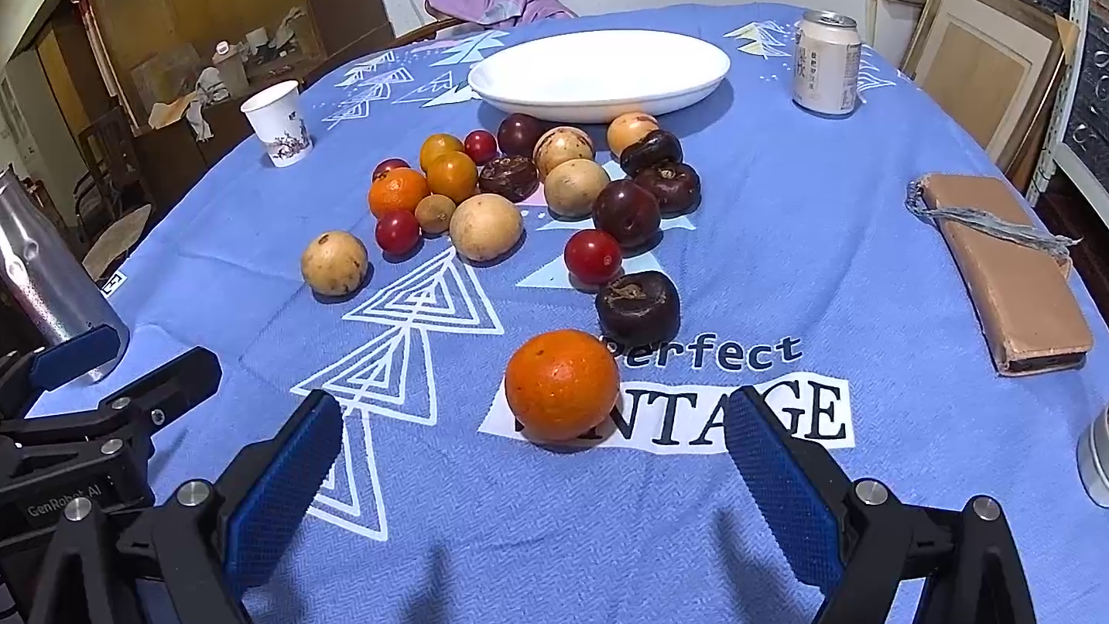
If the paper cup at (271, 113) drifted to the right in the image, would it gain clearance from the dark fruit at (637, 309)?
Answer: No.
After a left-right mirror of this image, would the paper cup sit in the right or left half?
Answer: Right.
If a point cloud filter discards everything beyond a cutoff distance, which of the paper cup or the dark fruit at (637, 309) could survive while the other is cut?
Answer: The dark fruit.
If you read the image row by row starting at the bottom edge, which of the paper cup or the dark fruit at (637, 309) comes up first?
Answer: The dark fruit.
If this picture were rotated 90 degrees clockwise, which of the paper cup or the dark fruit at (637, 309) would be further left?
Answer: The dark fruit.
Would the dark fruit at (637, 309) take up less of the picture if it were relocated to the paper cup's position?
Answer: Yes.
